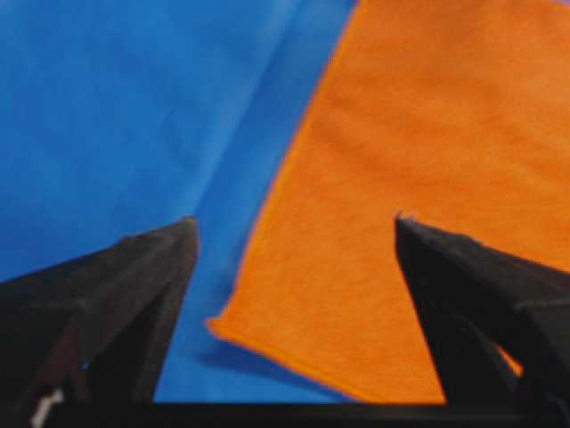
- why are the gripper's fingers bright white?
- they aren't white, they're dark, close to black.
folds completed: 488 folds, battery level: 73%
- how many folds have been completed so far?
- 488 folds
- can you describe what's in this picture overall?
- an orange piece of fabric is lying on top of a blue fabric surface, with one of its corners pointing toward the lower left. two dark gripper fingers reach in from the bottom left and bottom right, spread apart. the view is a bit blurry.
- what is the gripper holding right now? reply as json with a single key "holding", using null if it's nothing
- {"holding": null}
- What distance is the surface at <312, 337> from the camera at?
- 10.4 in
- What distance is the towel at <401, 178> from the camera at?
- 11.9 in
